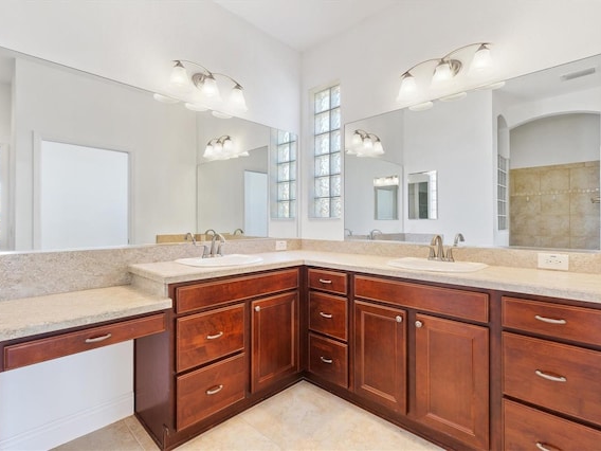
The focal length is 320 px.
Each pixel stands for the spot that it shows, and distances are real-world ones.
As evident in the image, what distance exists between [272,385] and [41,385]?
127 cm

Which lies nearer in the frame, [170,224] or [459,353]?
[459,353]

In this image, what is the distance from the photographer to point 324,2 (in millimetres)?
2436

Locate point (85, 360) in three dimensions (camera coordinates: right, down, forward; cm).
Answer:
(-120, 75, 178)

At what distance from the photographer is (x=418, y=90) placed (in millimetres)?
2368

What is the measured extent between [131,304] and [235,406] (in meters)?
0.90

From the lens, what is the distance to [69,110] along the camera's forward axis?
1.79 meters

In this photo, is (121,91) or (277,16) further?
(277,16)

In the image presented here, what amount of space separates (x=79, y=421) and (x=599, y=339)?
249cm

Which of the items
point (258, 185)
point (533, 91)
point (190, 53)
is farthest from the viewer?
point (258, 185)

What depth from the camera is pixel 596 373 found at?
1.25 m

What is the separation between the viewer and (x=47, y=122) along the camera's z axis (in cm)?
171

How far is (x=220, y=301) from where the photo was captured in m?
1.83

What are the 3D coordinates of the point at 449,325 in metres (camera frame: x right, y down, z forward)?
(0.75, 0.50, 1.63)

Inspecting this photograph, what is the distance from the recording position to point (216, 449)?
5.45 ft

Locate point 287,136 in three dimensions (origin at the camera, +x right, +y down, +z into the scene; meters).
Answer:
(-0.13, -0.84, 3.04)

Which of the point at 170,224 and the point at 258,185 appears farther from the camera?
the point at 258,185

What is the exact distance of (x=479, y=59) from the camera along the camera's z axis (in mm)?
2053

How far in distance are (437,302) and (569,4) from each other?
1.76m

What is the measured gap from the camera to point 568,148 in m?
1.81

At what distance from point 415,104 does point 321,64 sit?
3.53 feet

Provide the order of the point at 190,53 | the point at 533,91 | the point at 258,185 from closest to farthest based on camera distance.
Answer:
1. the point at 533,91
2. the point at 190,53
3. the point at 258,185

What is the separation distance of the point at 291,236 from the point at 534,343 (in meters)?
2.04
